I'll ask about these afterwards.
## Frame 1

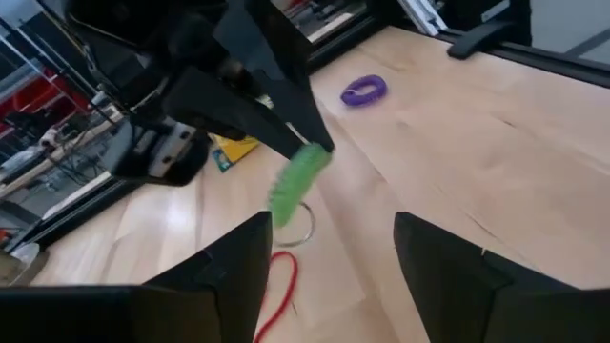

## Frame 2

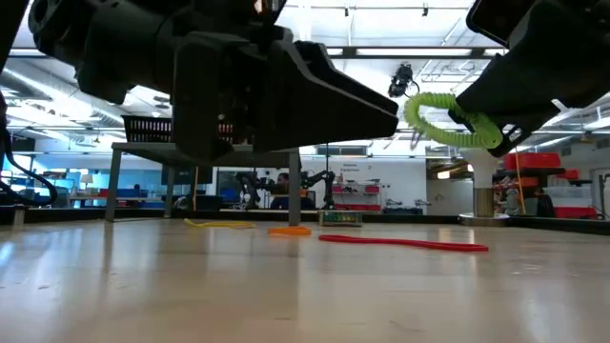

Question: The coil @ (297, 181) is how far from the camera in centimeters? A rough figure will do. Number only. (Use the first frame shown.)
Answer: 12

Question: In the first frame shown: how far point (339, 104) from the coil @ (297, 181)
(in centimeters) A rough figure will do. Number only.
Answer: 25

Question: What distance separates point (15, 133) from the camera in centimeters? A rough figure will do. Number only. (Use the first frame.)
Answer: 206

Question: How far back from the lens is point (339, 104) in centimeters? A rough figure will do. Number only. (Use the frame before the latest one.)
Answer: 36

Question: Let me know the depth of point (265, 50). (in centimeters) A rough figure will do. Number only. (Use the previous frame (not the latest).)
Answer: 14

